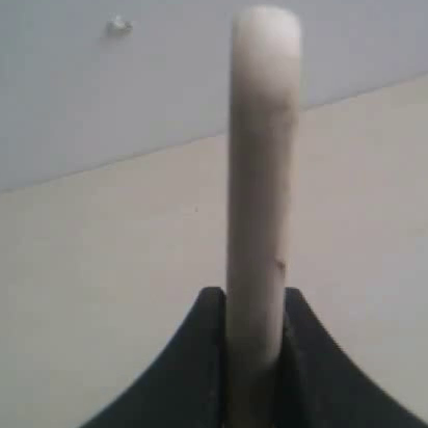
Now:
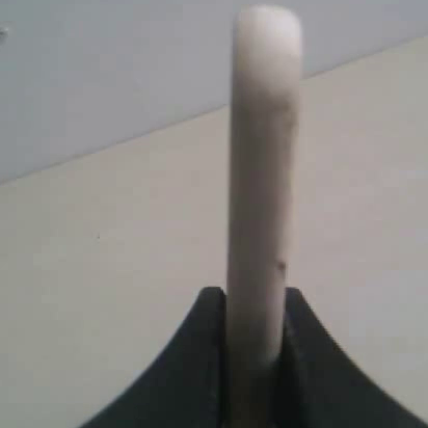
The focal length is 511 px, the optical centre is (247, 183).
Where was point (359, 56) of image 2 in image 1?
out of view
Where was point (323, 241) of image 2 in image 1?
[410, 222]
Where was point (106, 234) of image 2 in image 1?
[203, 208]
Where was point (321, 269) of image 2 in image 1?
[408, 245]
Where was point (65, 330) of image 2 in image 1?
[168, 283]
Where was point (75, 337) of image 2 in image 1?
[176, 288]
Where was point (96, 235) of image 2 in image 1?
[194, 209]
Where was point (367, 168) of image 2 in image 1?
out of view
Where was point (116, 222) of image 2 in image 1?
[213, 199]
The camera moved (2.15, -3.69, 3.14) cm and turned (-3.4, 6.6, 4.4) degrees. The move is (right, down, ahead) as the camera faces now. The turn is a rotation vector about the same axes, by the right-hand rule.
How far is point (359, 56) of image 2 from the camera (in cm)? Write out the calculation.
Same point in image 1: out of view, so can't triangulate
Estimated depth ≈ 45.6 cm
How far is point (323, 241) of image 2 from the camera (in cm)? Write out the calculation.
Same point in image 1: (410, 222)
Lens distortion: small
With the camera's turn undone = (410, 222) rotated by (3.4, -6.6, -4.4) degrees = (348, 181)
Shift in y = 181 - 241 = -60 px
Pixels from centre = 181 - 183 = -2 px
Depth = (focal length · move down - pixels from centre · move ahead) / shift = (511 · (-3.69) - (-2) · 3.14) / (-60) = (-1885.59 - (-6.28)) / (-60) = -1879.31 / (-60) = 31.3 cm
